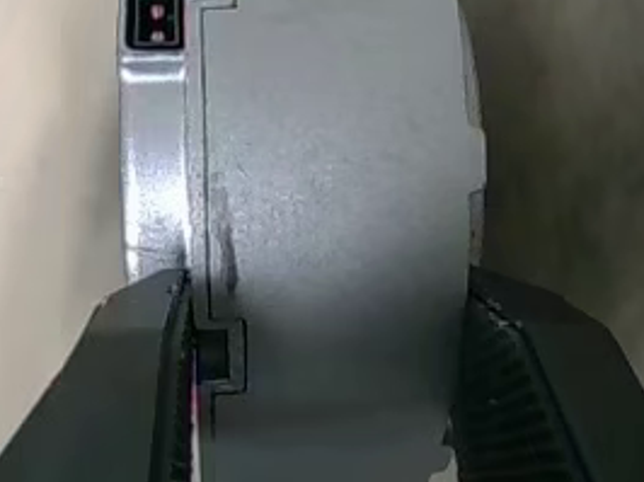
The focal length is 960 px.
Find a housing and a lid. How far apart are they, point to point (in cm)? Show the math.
Housing: at (337, 144), depth ≈ 8.8 cm
Lid: at (158, 156), depth ≈ 9.7 cm
Gap across the image ≈ 1.7 cm
Depth gap = 9.7 − 8.8 = 0.9 cm
Total distance = √(gap across the image² + depth gap²) = √(1.7² + 0.9²) = 1.9 cm
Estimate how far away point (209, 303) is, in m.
0.088
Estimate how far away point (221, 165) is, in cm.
8.8
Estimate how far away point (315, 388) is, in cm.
9.0
